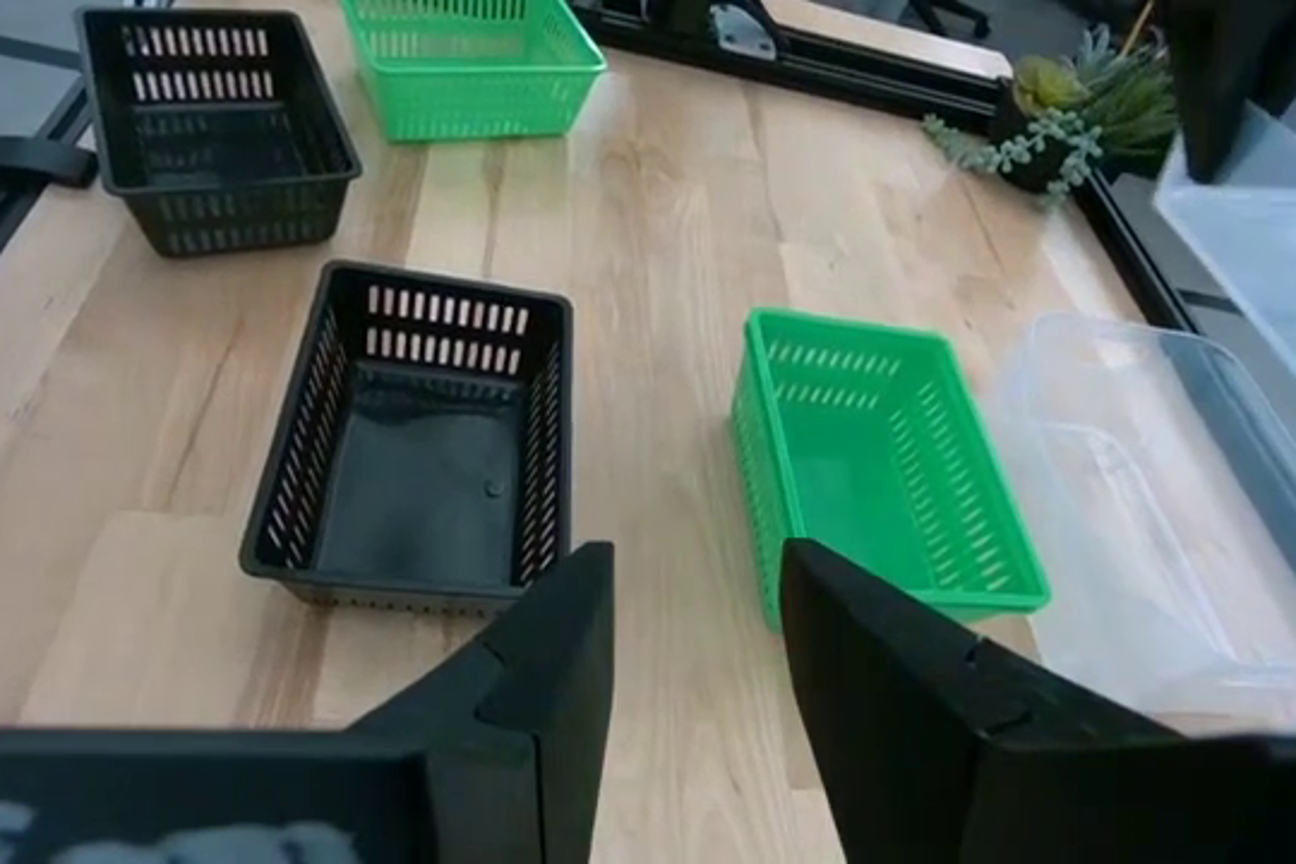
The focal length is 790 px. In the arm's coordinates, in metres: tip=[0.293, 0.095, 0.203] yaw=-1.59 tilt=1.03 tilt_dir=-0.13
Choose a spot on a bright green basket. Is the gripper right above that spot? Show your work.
Bright green basket: pixel (481, 68)
Going straight down, the gripper lands at: (544, 851)
Offset right in the picture ≈ -0.069 m
Offset up in the picture ≈ 0.394 m
Picture right, in the arm's axes = (cos(yaw), sin(yaw)) = (cos(-1.59), sin(-1.59)) = (-0.019, -1.000)
Picture up, in the arm's axes = (-sin(yaw), cos(yaw)) = (1.000, -0.019)
Move = offset right · picture right + offset up · picture up = -0.069 · (-0.019, -1.000) + 0.394 · (1.000, -0.019) = (0.395, 0.062) m
New position = tip + move = (0.293, 0.095) + (0.395, 0.062) = (0.688, 0.157) m
Length of the move = √(0.395² + 0.062²) = 0.400 m
Lined up (within 0.02 m)? 0.400 ≥ 0.02, so no
